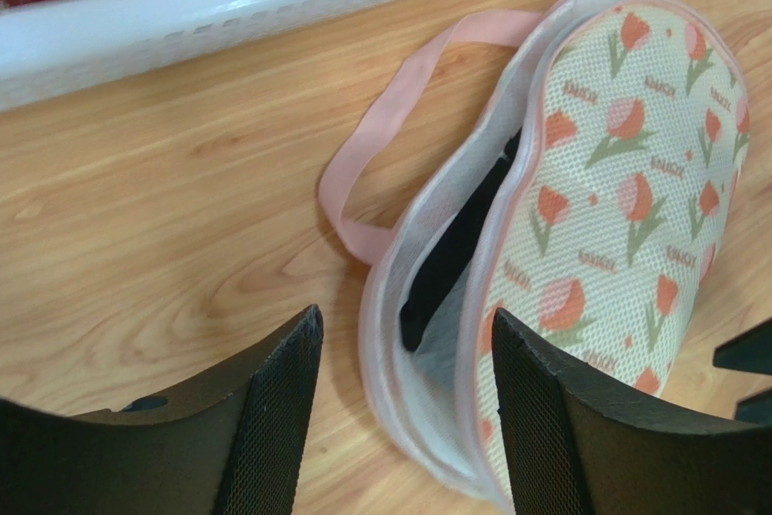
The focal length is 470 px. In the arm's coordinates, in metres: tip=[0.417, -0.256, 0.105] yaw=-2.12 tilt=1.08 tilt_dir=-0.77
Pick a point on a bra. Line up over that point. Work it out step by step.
Bra: at (449, 257)
Where the gripper would land: (336, 327)
Error right in the image ≈ 0.051 m
Error up in the image ≈ 0.036 m
Image right, in the arm's axes = (cos(yaw), sin(yaw)) = (cos(-2.12), sin(-2.12)) = (-0.522, -0.853)
Image up, in the arm's axes = (-sin(yaw), cos(yaw)) = (0.853, -0.522)
Move = error right × image right + error up × image up = 0.051 × (-0.522, -0.853) + 0.036 × (0.853, -0.522) = (0.004, -0.062) m
Target = tip + move = (0.417, -0.256) + (0.004, -0.062) = (0.421, -0.318) m
Distance to move = √(0.004² + (-0.062)²) = 0.062 m
Already lined up (within 0.02 m)? 0.062 ≥ 0.02, so no
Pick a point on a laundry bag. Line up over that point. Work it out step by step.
Laundry bag: at (615, 215)
Where the gripper would land: (336, 327)
Error right in the image ≈ 0.129 m
Error up in the image ≈ 0.058 m
Image right, in the arm's axes = (cos(yaw), sin(yaw)) = (cos(-2.12), sin(-2.12)) = (-0.522, -0.853)
Image up, in the arm's axes = (-sin(yaw), cos(yaw)) = (0.853, -0.522)
Move = error right × image right + error up × image up = 0.129 × (-0.522, -0.853) + 0.058 × (0.853, -0.522) = (-0.018, -0.140) m
Target = tip + move = (0.417, -0.256) + (-0.018, -0.140) = (0.399, -0.396) m
Distance to move = √((-0.018)² + (-0.140)²) = 0.141 m
Already lined up (within 0.02 m)? 0.141 ≥ 0.02, so no
